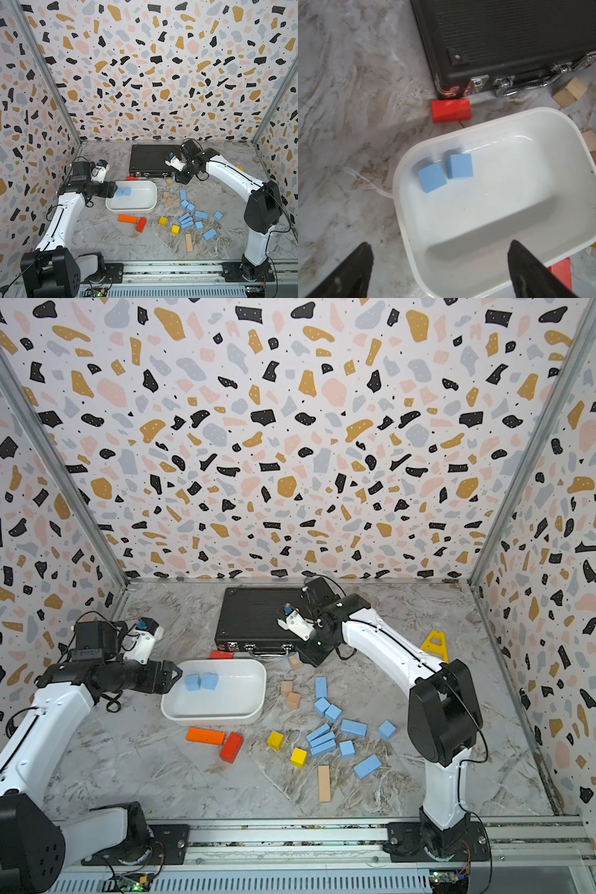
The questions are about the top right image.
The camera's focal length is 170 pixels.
lateral correction for the white tub at x=591, y=180: right by 7.6 inches
the white tub at x=591, y=180 approach-axis distance ahead of gripper: 4.5 inches
